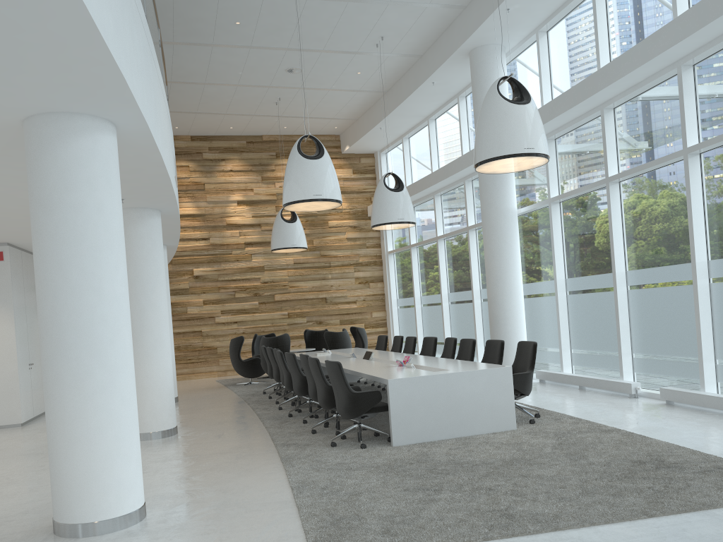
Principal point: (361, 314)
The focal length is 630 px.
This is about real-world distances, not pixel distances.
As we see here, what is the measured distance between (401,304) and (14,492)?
1294 centimetres

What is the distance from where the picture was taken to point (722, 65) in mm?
7264

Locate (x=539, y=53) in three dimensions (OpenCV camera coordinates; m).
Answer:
(3.06, -4.48, 10.75)

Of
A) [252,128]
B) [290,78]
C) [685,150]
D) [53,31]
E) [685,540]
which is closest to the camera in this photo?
[53,31]

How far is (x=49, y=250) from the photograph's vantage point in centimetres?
456

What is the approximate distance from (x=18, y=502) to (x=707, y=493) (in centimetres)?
571

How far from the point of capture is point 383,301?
18.5 meters

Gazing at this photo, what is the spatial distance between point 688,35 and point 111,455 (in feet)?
24.0

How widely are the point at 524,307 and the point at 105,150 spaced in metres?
9.06

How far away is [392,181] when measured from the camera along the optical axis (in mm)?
17980

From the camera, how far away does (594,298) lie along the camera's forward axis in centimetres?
1003

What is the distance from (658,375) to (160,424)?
6868 millimetres

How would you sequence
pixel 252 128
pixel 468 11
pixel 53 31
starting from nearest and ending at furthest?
pixel 53 31 → pixel 468 11 → pixel 252 128

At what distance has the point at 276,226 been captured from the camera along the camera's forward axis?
48.2ft

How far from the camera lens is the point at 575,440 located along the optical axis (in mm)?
6423

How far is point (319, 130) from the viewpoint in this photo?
17.7m

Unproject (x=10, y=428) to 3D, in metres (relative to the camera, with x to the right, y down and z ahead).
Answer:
(-5.80, 1.89, 10.36)

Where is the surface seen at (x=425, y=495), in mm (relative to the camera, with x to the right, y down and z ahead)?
(500, 1420, 4899)

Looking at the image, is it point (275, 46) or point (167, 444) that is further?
point (275, 46)

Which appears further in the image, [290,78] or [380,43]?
[290,78]

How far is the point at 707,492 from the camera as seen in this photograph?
4.46 m

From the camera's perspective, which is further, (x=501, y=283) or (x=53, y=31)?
(x=501, y=283)

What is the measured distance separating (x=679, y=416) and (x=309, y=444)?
14.2 ft
